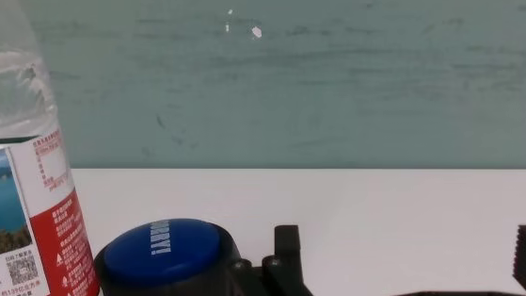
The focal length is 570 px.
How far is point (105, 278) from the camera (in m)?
0.299
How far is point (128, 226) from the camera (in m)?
0.432
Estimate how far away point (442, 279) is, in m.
0.323
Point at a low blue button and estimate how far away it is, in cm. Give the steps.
Pixel: (164, 252)
Edges: (104, 262), (219, 243)
Span in pixels = sqrt((219 - 104)^2 + (262 - 243)^2) = 117 px
Real span: about 6.2 cm
Depth = focal length * real span / span in pixels = 570 * 6.2 / 117 = 30.2 cm
